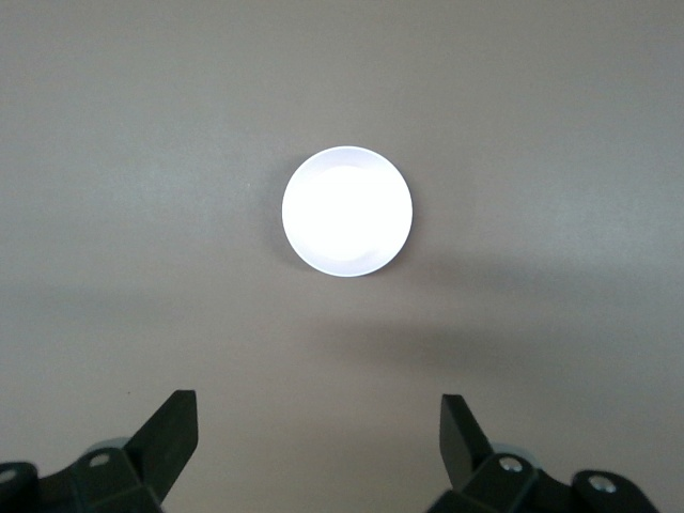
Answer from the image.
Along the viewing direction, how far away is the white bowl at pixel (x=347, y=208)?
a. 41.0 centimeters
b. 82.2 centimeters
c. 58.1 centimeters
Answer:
a
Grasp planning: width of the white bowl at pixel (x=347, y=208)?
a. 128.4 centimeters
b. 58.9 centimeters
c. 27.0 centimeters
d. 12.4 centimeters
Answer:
d
